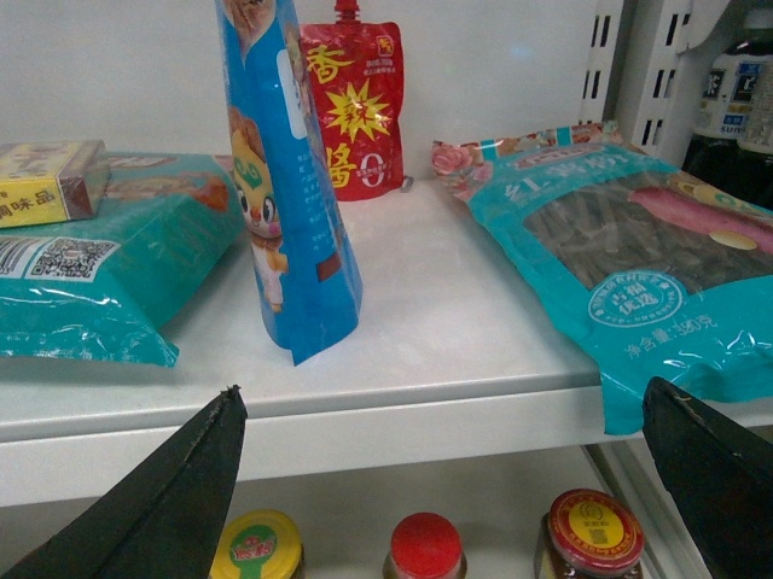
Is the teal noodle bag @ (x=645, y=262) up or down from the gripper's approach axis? Down.
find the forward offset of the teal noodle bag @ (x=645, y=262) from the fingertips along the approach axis About 6.1in.
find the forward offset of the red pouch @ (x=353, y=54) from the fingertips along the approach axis About 15.4in.
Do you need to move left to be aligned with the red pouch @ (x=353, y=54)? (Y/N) Y.
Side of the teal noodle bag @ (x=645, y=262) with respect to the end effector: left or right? Right.
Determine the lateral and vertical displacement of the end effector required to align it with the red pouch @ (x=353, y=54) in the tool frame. Left by 1.7in, up by 1.7in.
